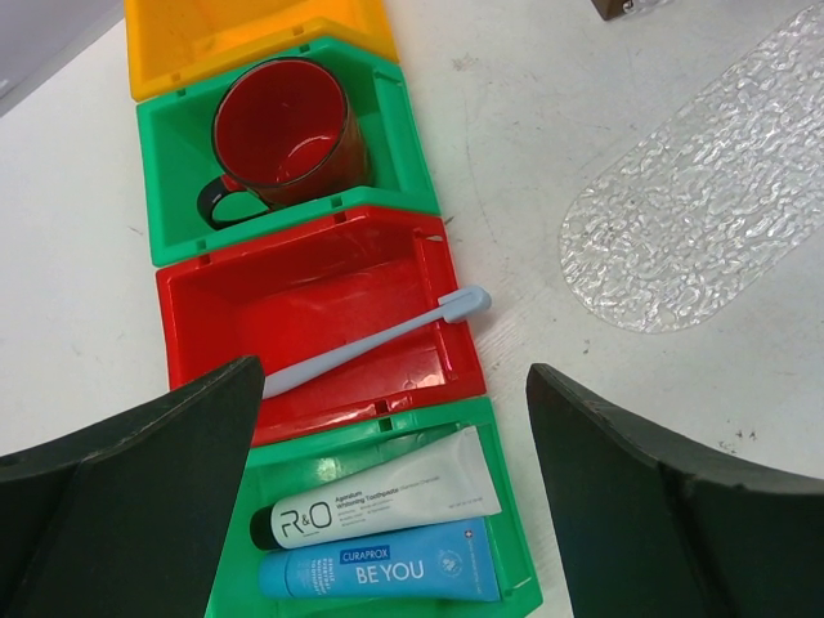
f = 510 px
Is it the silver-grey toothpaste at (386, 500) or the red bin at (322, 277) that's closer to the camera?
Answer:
silver-grey toothpaste
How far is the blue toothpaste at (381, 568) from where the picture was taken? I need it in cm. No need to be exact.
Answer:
29
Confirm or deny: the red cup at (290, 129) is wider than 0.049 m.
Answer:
yes
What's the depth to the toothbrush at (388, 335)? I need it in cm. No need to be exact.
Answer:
32
